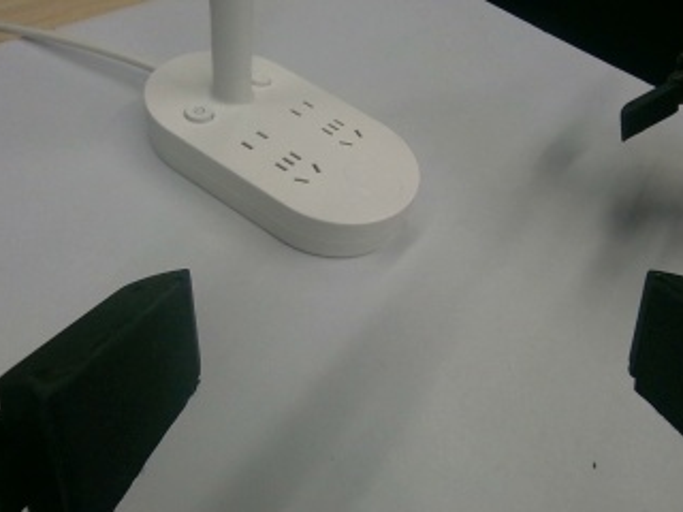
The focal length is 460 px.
Measured from the camera, pixel column 530, row 310 is 26.4 centimetres away.
Along the depth axis, pixel column 515, row 199 lies beyond pixel column 150, row 240 by 7.0 centimetres.
The estimated depth of pixel column 457, row 240 from the camera is 28.7 centimetres.
Weighing pixel column 80, row 218 against pixel column 9, row 69 for camera distance, the nearer is pixel column 80, row 218.
The depth at pixel column 630, row 235 is 31.8 centimetres.
